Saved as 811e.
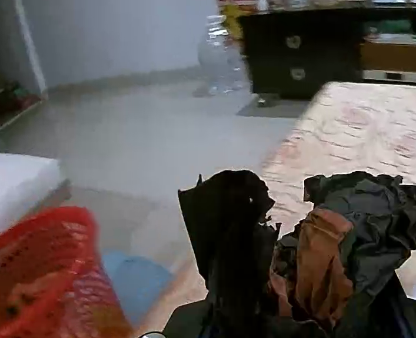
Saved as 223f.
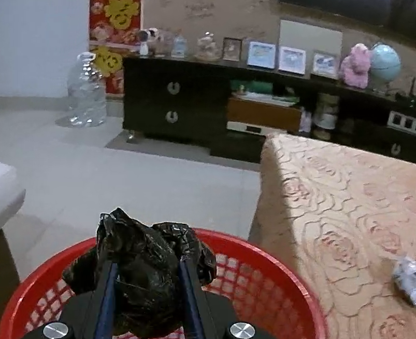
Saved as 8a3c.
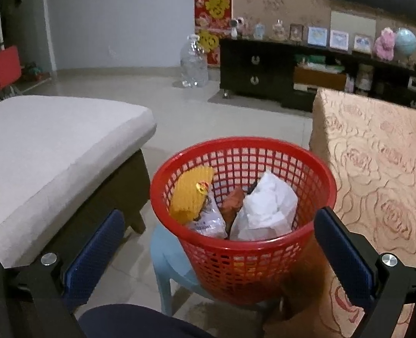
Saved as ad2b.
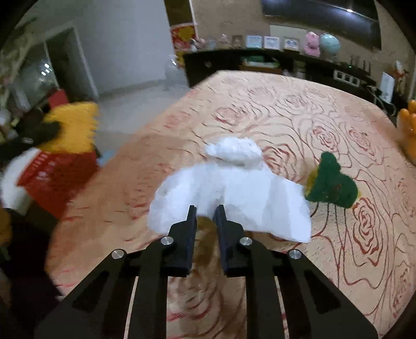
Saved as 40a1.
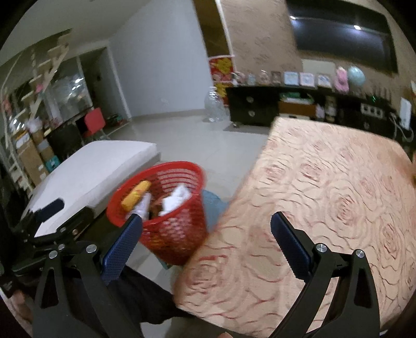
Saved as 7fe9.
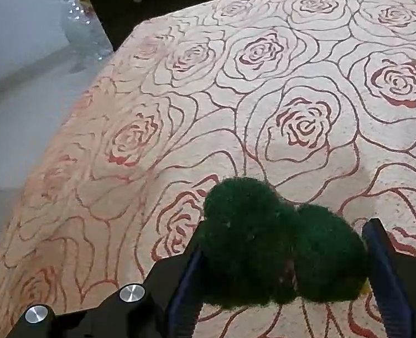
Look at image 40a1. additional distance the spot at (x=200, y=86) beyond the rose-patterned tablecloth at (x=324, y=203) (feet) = 6
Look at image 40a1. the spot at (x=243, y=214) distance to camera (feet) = 1
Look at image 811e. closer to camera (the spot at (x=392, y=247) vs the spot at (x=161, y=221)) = spot at (x=392, y=247)
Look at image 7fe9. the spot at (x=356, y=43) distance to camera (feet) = 1
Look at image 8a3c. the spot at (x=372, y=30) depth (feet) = 4
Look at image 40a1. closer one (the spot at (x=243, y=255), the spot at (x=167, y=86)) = spot at (x=243, y=255)
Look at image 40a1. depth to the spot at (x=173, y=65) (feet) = 7
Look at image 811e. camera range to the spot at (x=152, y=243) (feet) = 4
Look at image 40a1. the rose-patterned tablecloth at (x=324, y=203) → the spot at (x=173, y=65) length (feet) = 8
